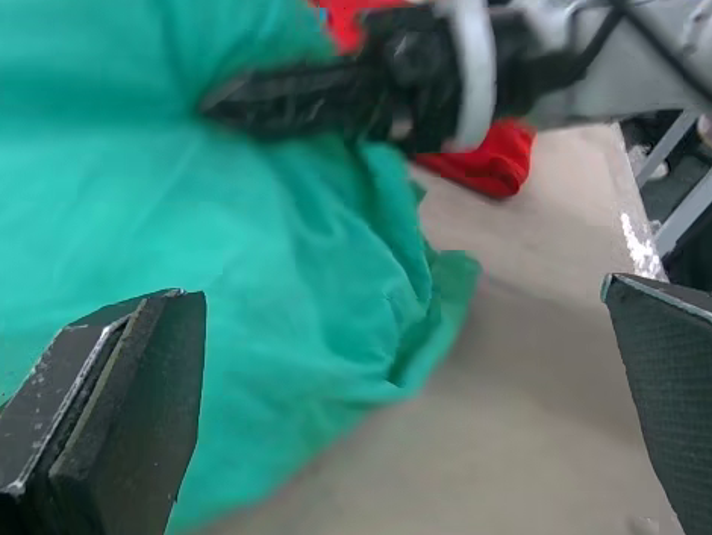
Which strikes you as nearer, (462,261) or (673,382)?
(673,382)

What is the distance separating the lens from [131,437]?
0.066 meters

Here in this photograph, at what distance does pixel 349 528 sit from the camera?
17.8 centimetres

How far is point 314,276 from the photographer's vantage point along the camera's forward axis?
220mm

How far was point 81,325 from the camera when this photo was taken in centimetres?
7.4

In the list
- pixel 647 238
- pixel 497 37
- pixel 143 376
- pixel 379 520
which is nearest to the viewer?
pixel 143 376

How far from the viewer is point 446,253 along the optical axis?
0.964 ft

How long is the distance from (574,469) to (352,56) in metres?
0.174

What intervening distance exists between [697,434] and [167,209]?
0.173 meters

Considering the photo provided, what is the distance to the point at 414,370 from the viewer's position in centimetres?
22.2

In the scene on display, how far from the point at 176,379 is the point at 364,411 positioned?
131 mm

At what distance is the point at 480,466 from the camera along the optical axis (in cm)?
20.9

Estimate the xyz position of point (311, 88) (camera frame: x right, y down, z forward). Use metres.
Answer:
(-0.016, -0.065, 0.218)

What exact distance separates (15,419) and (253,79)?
0.176 meters

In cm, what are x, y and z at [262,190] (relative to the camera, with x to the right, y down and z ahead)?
(-3.6, -2.9, 22.7)

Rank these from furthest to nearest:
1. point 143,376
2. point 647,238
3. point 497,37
1. point 647,238
2. point 497,37
3. point 143,376

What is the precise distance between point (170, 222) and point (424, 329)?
0.108 meters

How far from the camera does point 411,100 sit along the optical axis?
0.743 feet

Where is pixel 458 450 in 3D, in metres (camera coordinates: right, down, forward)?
(0.036, 0.065, 0.211)

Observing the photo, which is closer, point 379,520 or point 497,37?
point 379,520

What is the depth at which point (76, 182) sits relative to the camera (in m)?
0.192

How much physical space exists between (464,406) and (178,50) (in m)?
0.168

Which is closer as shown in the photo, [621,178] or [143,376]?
[143,376]
